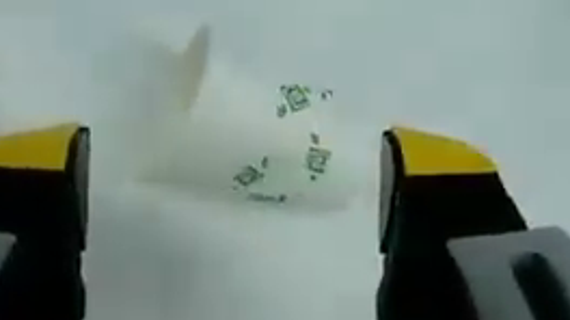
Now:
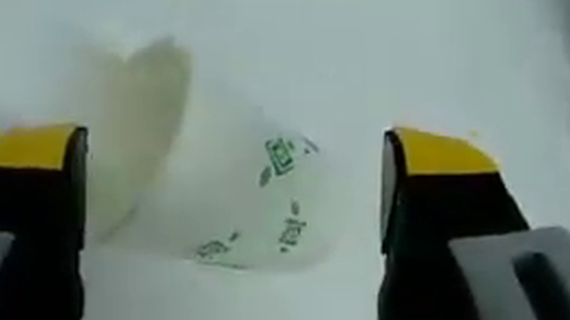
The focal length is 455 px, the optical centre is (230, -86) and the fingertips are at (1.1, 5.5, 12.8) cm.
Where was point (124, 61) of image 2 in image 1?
[178, 56]
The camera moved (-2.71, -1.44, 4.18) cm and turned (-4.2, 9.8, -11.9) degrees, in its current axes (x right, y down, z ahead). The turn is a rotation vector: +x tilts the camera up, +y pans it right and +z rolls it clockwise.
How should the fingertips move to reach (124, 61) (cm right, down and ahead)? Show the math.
In image 1: (178, 56)
Lens distortion: small
Corrected for the turn = (178, 56) rotated by (4.2, -9.8, 11.9) degrees = (73, 3)
Shift in y = 3 - 61 = -58 px
Pixels from centre = 3 - (-86) = 89 px
Depth = (focal length * move down - pixels from centre * move ahead) / shift = (455 * (-1.44) - 89 * 4.18) / (-58) = (-655.2 - 372.02) / (-58) = -1027.22 / (-58) = 17.7 cm
Right of the camera ~ -4.4 cm
Down from the camera ~ 6.1 cm
From the fingertips = (right, down, depth) - fingertips = (-4.4, 6.1, 17.7) - (1.1, 5.5, 12.8) = (-5.5, 0.6, 4.9) cm
Between the fingers? no
